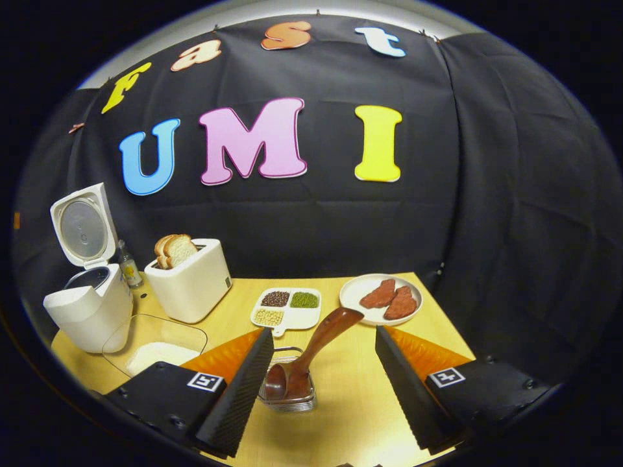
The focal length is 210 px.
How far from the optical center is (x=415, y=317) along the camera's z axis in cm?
38.1

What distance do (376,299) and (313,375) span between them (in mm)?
247

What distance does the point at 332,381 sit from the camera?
254 millimetres

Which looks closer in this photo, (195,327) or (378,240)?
(195,327)

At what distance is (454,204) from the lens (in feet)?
2.228

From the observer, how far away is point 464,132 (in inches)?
22.01

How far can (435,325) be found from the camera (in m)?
0.345

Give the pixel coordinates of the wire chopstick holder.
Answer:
(289,390)

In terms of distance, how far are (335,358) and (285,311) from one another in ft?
0.585

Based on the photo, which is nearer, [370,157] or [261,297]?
[261,297]

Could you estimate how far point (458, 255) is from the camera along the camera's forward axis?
69.1 centimetres

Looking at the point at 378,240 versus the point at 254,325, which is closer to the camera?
the point at 254,325

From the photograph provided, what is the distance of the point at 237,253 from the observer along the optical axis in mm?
698

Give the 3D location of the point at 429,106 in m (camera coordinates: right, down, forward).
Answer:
(0.431, -0.552, 0.542)

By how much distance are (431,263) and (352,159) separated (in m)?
0.570

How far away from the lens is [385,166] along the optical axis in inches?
24.44

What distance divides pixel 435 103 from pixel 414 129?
0.198 m

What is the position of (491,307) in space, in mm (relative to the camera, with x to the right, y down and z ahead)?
(690, 321, 519)
